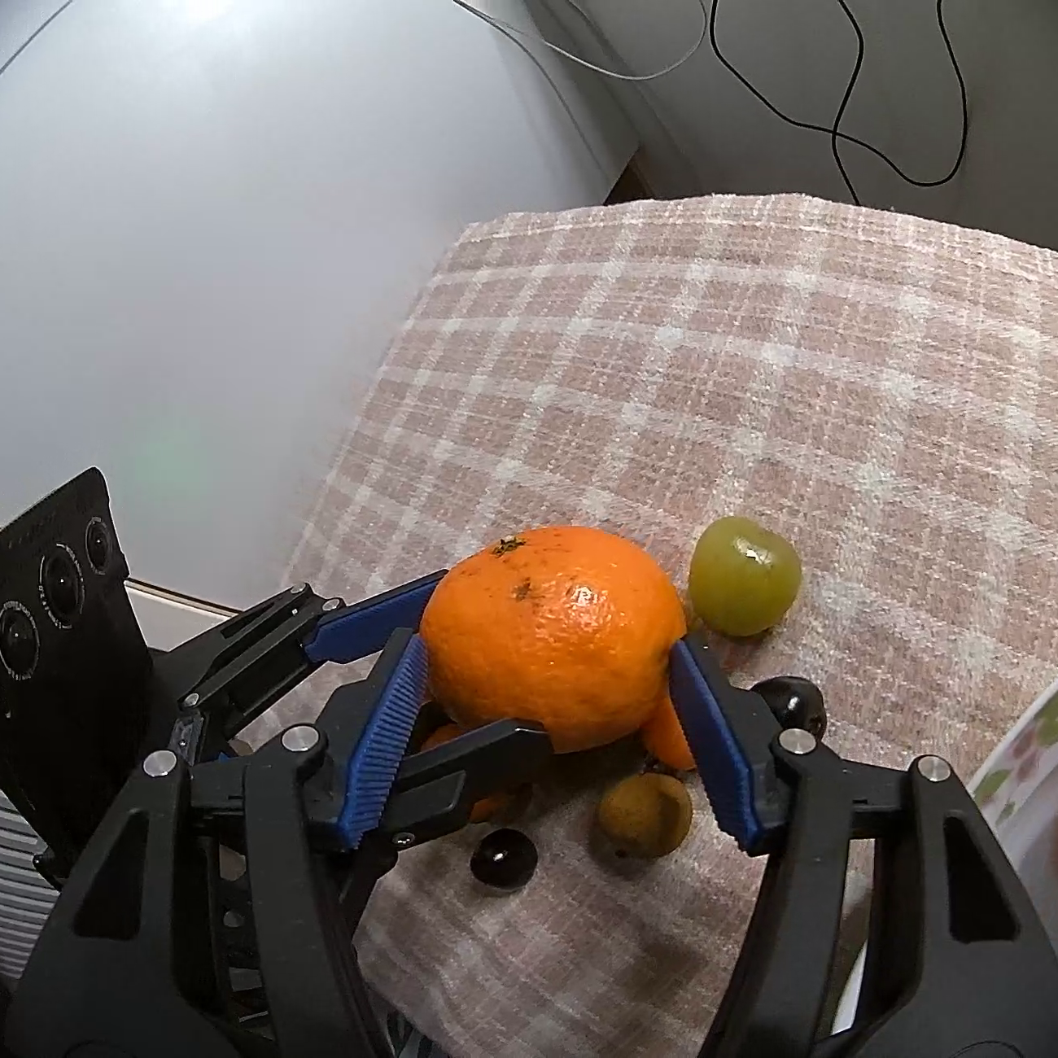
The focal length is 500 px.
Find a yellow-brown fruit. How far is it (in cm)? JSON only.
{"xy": [645, 815], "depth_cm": 11.7}
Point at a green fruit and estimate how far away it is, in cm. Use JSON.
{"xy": [743, 574], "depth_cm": 12.6}
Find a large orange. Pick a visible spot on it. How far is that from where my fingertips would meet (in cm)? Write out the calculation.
Where the fingertips would meet: at (547, 652), depth ≈ 12.9 cm
Large orange: at (552, 636), depth ≈ 10.5 cm
Forward = object depth - fingertip depth = 10.5 - 12.9 = -2.4 cm
Right of the fingertips ≈ 0.1 cm
Down from the fingertips ≈ -1.1 cm
Straight-line distance = √(forward² + right² + down²) = √((-2.4)² + 0.1² + (-1.1)²) = 2.6 cm
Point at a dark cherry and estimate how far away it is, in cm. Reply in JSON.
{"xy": [504, 855], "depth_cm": 14.2}
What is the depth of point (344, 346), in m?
0.33
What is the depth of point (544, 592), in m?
0.11
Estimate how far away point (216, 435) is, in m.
0.28
